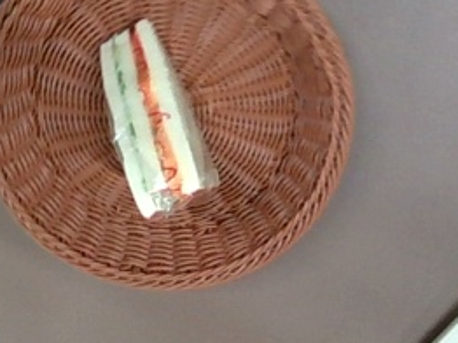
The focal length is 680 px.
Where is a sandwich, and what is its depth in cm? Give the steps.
Location: (154, 119)
Edge pixels: (113, 132), (188, 103)
Apparent size = √((188 − 113)² + (132 − 103)²) = 80 px
Actual size ≈ 5.9 cm
Depth = focal length × actual size / apparent size = 680 × 5.9 / 80 = 50.2 cm
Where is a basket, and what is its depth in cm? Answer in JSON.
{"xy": [32, 168], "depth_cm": 57.5}
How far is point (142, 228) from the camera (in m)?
0.597
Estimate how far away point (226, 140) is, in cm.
57.0
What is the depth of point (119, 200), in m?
0.597
